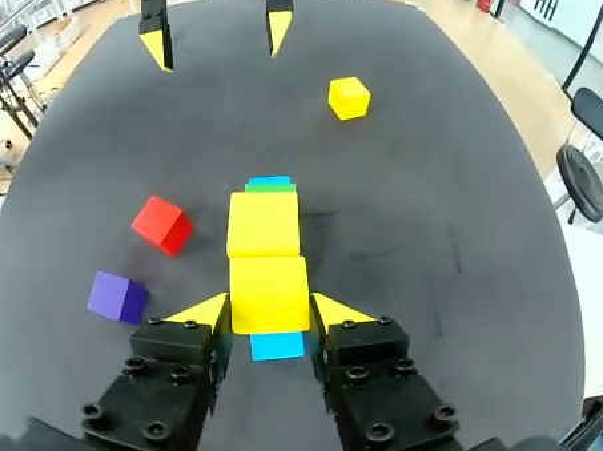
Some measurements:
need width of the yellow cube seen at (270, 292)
approx. 2.9 centimeters
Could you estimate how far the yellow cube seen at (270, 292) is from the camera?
approx. 10.2 centimeters
